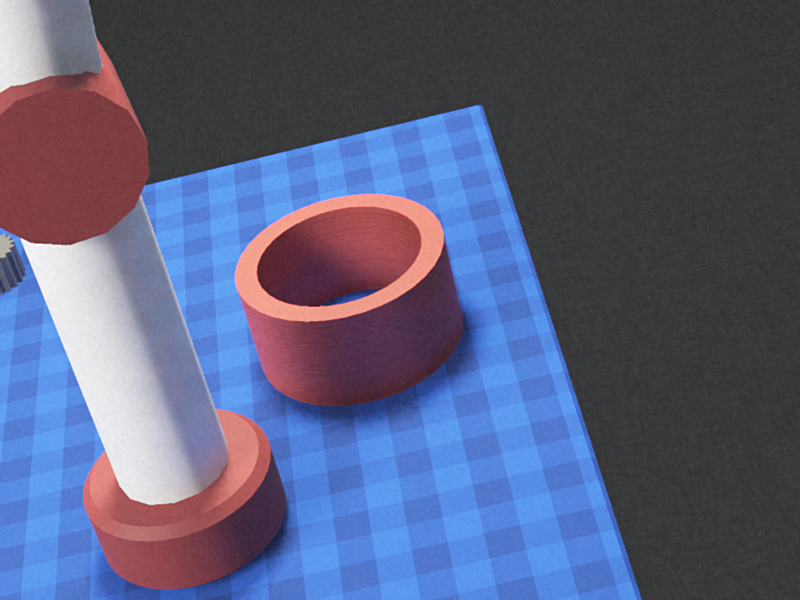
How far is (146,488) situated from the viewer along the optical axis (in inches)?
27.77

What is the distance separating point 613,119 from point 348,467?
171.0cm

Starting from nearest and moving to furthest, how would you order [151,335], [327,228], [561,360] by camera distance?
1. [151,335]
2. [561,360]
3. [327,228]

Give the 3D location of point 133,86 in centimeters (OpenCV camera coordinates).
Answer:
(-41.4, -33.1, 277.6)

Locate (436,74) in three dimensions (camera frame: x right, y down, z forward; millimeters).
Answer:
(53, -329, 2609)

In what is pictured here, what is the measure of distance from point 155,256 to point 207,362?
18.3cm

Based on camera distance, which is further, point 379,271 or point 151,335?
point 379,271

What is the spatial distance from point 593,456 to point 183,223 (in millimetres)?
303

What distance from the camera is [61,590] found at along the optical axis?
0.733 metres

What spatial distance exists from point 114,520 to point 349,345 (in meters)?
0.130

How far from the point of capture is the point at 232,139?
8.461 ft

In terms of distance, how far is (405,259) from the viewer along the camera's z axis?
838 millimetres

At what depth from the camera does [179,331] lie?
681mm

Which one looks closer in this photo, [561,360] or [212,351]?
[561,360]

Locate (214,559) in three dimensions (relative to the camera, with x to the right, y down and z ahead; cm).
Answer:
(-7.3, 10.3, 70.8)

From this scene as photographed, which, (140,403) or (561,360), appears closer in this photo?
(140,403)

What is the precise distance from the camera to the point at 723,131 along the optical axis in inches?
91.76

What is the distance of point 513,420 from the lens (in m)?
0.761

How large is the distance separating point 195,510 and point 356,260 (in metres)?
0.189

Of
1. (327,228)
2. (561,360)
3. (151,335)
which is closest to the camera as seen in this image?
(151,335)

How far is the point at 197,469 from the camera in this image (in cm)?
70.5

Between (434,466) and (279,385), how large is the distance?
9.6cm

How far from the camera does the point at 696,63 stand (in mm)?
2483
